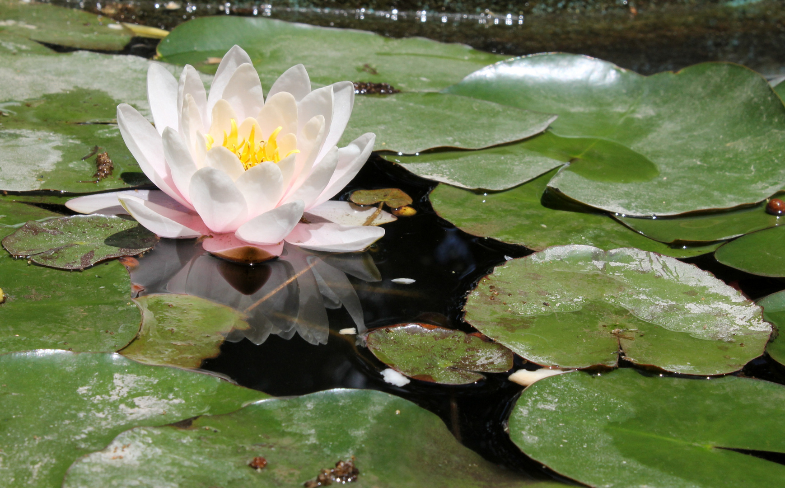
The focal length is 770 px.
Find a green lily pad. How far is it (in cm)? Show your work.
Location: (298, 448)
Opposite edges: (71, 468), (557, 484)
Span in the image = √((557 − 71)² + (484 − 468)²) = 486 px
True span ≈ 14.9 cm
Depth = focal length × true span ÷ span in the image = 770 × 14.9 ÷ 486 = 23.6 cm
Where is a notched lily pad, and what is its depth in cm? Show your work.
Location: (618, 311)
Opposite edges: (469, 295), (771, 330)
Span in the image = √((771 − 469)² + (330 − 295)²) = 304 px
True span ≈ 11.9 cm
Depth = focal length × true span ÷ span in the image = 770 × 11.9 ÷ 304 = 30.1 cm
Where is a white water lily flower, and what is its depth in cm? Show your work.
Location: (241, 161)
Opposite edges: (69, 201), (359, 168)
Span in the image = √((359 − 69)² + (201 − 168)²) = 292 px
True span ≈ 12.2 cm
Depth = focal length × true span ÷ span in the image = 770 × 12.2 ÷ 292 = 32.2 cm
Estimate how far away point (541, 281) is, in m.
0.316
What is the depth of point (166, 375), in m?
0.254
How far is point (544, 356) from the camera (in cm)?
28.0
